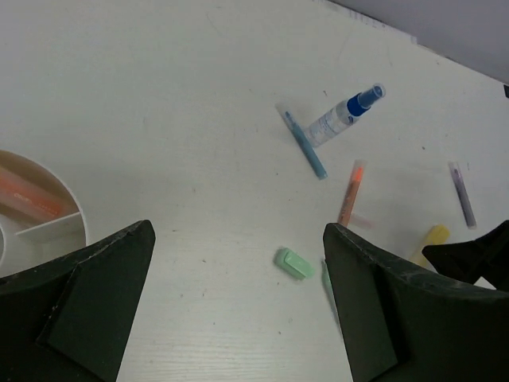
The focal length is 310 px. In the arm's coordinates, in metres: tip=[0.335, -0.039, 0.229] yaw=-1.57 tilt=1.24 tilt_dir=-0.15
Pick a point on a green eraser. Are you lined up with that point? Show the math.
Green eraser: pixel (293, 264)
Going straight down, the gripper lands at: (167, 266)
Offset right in the picture ≈ 0.144 m
Offset up in the picture ≈ 0.007 m
Picture right, in the arm's axes = (cos(yaw), sin(yaw)) = (cos(-1.57), sin(-1.57)) = (0.001, -1.000)
Picture up, in the arm's axes = (-sin(yaw), cos(yaw)) = (1.000, 0.001)
Move = offset right · picture right + offset up · picture up = 0.144 · (0.001, -1.000) + 0.007 · (1.000, 0.001) = (0.007, -0.144) m
Target = tip + move = (0.335, -0.039) + (0.007, -0.144) = (0.342, -0.183) m
Length of the move = √(0.007² + (-0.144)²) = 0.144 m
Lined up (within 0.02 m)? 0.144 ≥ 0.02, so no
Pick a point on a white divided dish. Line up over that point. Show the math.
White divided dish: pixel (48, 227)
Going straight down, the gripper lands at: (167, 266)
Offset right in the picture ≈ -0.100 m
Offset up in the picture ≈ 0.016 m
Picture right, in the arm's axes = (cos(yaw), sin(yaw)) = (cos(-1.57), sin(-1.57)) = (0.001, -1.000)
Picture up, in the arm's axes = (-sin(yaw), cos(yaw)) = (1.000, 0.001)
Move = offset right · picture right + offset up · picture up = -0.100 · (0.001, -1.000) + 0.016 · (1.000, 0.001) = (0.016, 0.100) m
Target = tip + move = (0.335, -0.039) + (0.016, 0.100) = (0.351, 0.061) m
Length of the move = √(0.016² + 0.100²) = 0.101 m
Lined up before the move (within 0.02 m)? 0.101 ≥ 0.02, so no
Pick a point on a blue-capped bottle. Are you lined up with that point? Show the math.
Blue-capped bottle: pixel (342, 120)
Going straight down, the gripper lands at: (167, 266)
Offset right in the picture ≈ 0.177 m
Offset up in the picture ≈ 0.170 m
Picture right, in the arm's axes = (cos(yaw), sin(yaw)) = (cos(-1.57), sin(-1.57)) = (0.001, -1.000)
Picture up, in the arm's axes = (-sin(yaw), cos(yaw)) = (1.000, 0.001)
Move = offset right · picture right + offset up · picture up = 0.177 · (0.001, -1.000) + 0.170 · (1.000, 0.001) = (0.170, -0.177) m
Target = tip + move = (0.335, -0.039) + (0.170, -0.177) = (0.505, -0.216) m
Length of the move = √(0.170² + (-0.177)²) = 0.245 m
Lined up (within 0.02 m)? 0.245 ≥ 0.02, so no
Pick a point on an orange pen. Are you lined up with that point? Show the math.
Orange pen: pixel (350, 194)
Going straight down, the gripper lands at: (167, 266)
Offset right in the picture ≈ 0.242 m
Offset up in the picture ≈ 0.107 m
Picture right, in the arm's axes = (cos(yaw), sin(yaw)) = (cos(-1.57), sin(-1.57)) = (0.001, -1.000)
Picture up, in the arm's axes = (-sin(yaw), cos(yaw)) = (1.000, 0.001)
Move = offset right · picture right + offset up · picture up = 0.242 · (0.001, -1.000) + 0.107 · (1.000, 0.001) = (0.107, -0.242) m
Target = tip + move = (0.335, -0.039) + (0.107, -0.242) = (0.442, -0.281) m
Length of the move = √(0.107² + (-0.242)²) = 0.265 m
Lined up (within 0.02 m)? 0.265 ≥ 0.02, so no
